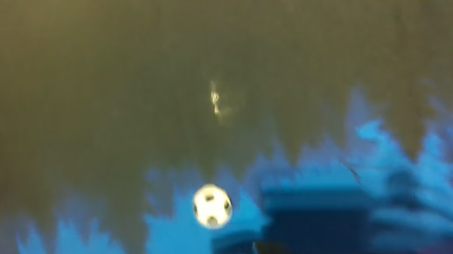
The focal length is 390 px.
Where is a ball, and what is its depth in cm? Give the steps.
Position in the image: (212, 207)
Opposite edges: (212, 184), (212, 229)
Size in the image = 229 - 184 = 45 px
Physical size ~ 4.1 cm
Depth = focal length * physical size / size in the image = 390 * 4.1 / 45 = 35.5 cm
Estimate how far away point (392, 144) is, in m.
0.369
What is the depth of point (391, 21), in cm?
36.5
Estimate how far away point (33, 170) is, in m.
0.400
